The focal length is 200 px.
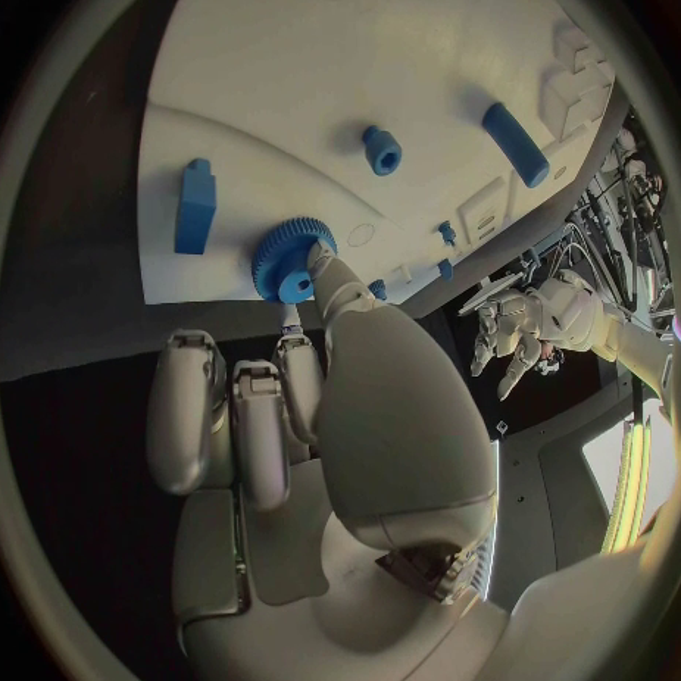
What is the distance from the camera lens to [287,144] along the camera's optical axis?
6.1 cm

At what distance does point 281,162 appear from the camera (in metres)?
0.069

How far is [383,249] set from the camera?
0.179 meters

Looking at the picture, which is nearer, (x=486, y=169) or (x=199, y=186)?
(x=199, y=186)

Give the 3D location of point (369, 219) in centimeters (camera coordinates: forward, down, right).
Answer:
(13.3, -7.0, 2.1)

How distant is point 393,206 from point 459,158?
56 mm

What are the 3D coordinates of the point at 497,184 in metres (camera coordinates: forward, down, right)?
(0.131, -0.119, 0.150)

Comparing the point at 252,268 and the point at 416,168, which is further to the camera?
the point at 252,268

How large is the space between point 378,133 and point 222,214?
0.245 feet

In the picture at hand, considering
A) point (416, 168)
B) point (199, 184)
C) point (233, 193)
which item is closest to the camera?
point (199, 184)

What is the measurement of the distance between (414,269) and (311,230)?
192 mm

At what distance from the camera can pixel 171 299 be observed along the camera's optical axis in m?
0.105

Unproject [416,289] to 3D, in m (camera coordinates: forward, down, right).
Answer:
(0.347, -0.077, 0.142)

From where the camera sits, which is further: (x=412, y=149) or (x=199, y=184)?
(x=412, y=149)

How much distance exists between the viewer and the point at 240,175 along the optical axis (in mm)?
66

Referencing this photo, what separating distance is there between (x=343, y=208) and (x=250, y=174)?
0.198ft

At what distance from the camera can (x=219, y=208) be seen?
0.074 metres

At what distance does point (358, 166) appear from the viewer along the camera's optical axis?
0.082 metres

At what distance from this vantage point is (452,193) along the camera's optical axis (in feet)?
0.443

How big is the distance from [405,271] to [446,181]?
0.119 metres

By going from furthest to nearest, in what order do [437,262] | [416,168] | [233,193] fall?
[437,262] > [416,168] > [233,193]

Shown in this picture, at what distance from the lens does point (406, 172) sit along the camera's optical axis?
9.7 cm

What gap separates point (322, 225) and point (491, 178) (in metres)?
0.164
